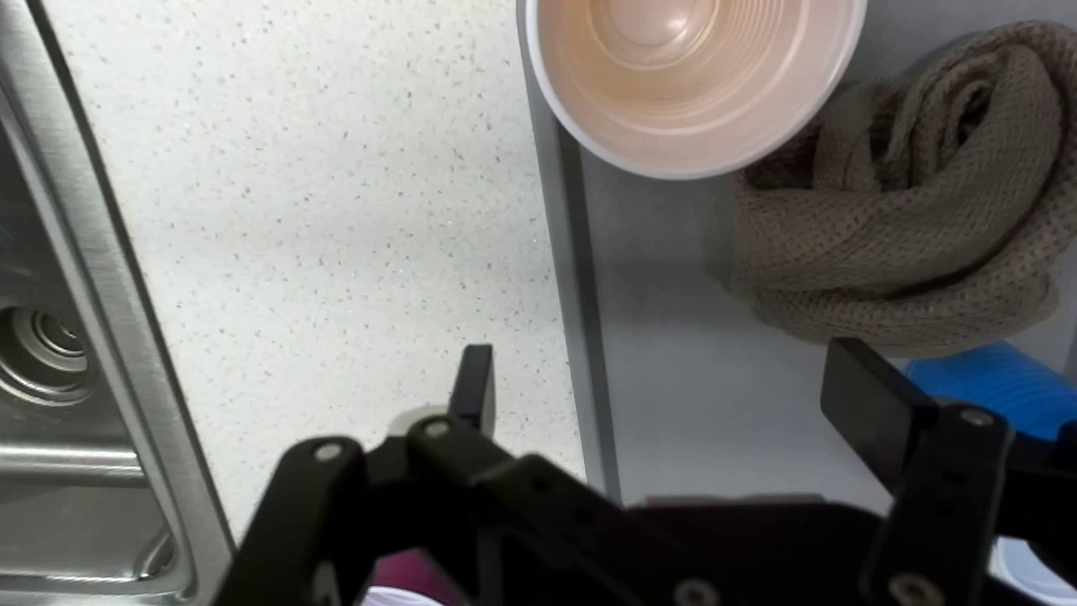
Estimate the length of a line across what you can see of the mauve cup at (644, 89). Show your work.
Real size ≈ 8.4 cm
Edges: (541, 89), (833, 89)
Size in pixels = 833 − 541 = 292 px
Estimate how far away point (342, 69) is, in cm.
29.8
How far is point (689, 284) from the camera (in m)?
0.344
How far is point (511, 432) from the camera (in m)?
0.403
